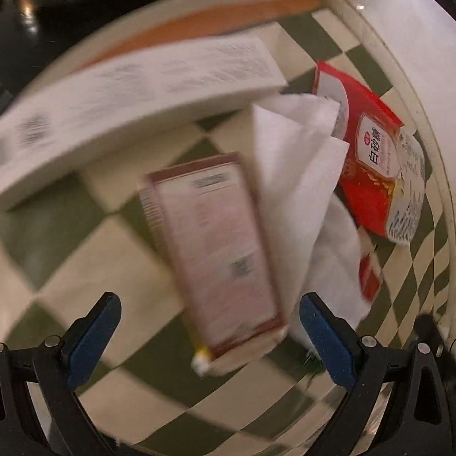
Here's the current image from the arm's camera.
width across the pinkish carton seen at (215, 251): 5.4 centimeters
closest between the torn red-and-white food packet seen at (375, 163) and the pinkish carton seen at (215, 251): the pinkish carton
direct distance the long white box seen at (120, 109)–the pinkish carton seen at (215, 251): 8.6 centimeters
